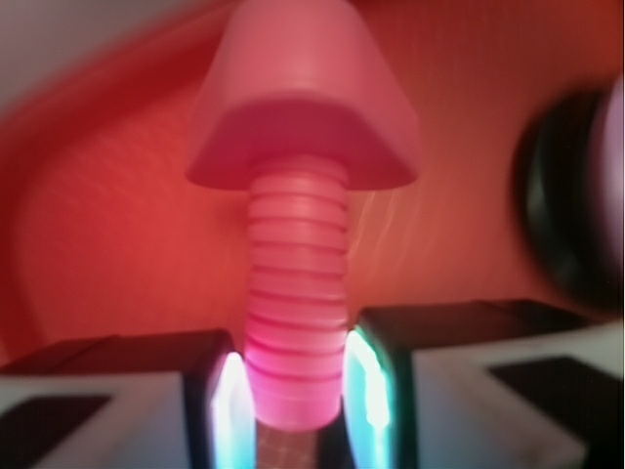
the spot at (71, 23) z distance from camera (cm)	11.8
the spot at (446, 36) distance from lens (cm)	12.0
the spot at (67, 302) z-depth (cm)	10.8
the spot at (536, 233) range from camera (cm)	10.5
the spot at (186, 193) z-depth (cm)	11.2
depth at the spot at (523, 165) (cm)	11.4
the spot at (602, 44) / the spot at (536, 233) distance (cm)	10.2
